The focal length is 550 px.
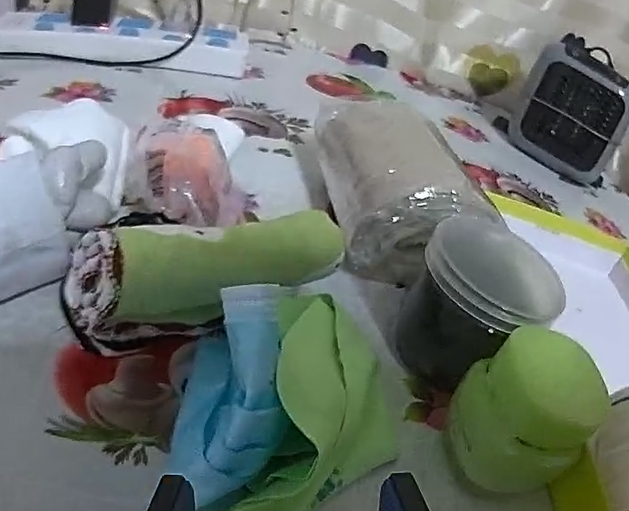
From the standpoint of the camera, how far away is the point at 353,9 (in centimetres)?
58.0

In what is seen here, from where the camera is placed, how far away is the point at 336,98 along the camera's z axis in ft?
1.687

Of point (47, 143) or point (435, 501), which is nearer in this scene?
point (435, 501)

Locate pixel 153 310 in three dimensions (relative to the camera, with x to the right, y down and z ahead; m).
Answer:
(-0.054, 0.018, 0.179)

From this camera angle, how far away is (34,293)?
224 mm

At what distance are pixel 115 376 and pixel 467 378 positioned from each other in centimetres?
14.2

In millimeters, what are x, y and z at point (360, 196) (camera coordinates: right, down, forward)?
(24, -31, 285)

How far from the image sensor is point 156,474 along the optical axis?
0.577 feet

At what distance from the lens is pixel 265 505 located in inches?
5.98

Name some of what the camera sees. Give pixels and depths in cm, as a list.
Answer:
- blue cloth (235,403): 14.4 cm

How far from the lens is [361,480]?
197 mm

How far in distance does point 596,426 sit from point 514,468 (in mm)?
36

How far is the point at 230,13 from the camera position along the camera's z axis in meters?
0.581

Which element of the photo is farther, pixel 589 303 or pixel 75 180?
pixel 589 303

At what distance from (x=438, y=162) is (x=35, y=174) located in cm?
20.0

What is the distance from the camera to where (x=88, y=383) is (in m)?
0.197

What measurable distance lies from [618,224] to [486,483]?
42.7 cm

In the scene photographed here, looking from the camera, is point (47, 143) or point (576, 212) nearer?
point (47, 143)
